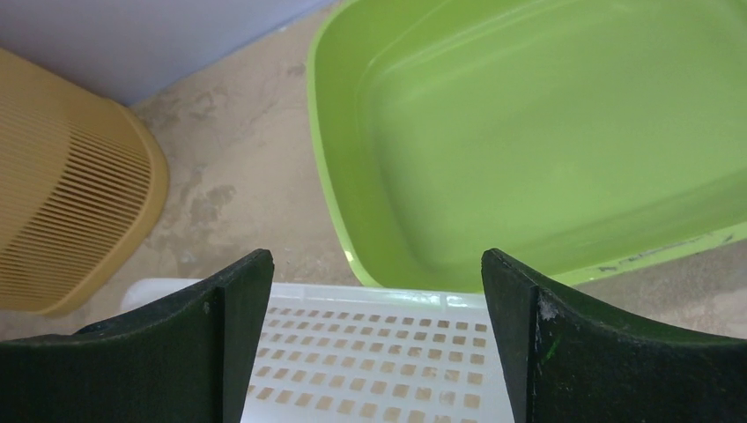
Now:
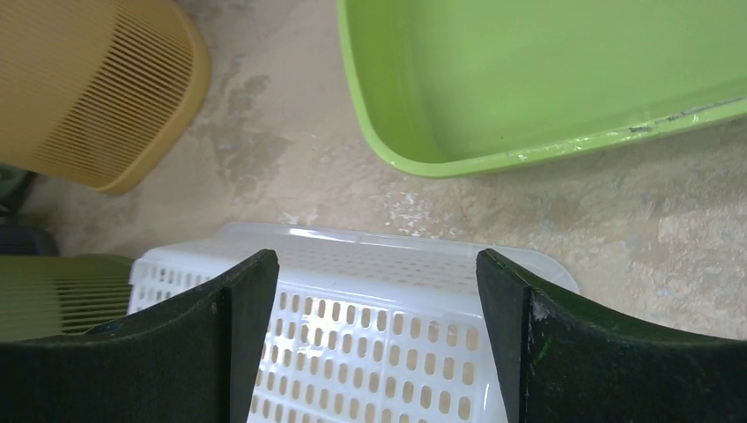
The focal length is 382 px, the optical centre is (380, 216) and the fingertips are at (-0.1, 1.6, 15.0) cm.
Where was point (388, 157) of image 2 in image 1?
[365, 279]
